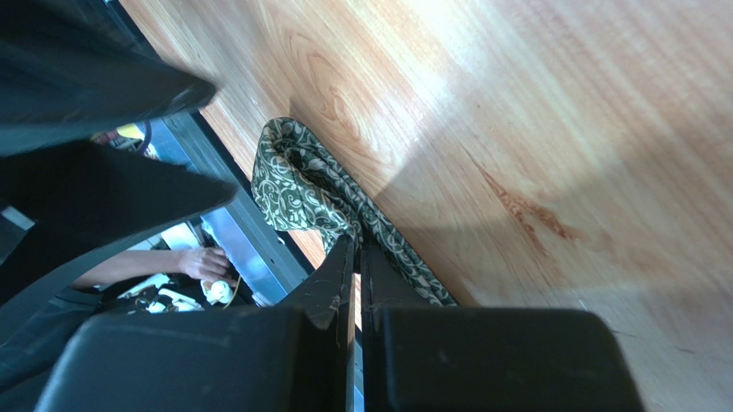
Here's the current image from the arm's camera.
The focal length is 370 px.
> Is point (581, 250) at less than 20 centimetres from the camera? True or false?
True
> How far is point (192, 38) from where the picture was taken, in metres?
0.196 metres
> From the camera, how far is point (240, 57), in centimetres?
16.0 centimetres
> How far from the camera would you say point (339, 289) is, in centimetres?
9.2 centimetres
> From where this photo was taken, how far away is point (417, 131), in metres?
0.095 metres
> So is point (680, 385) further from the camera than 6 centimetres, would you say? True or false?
True
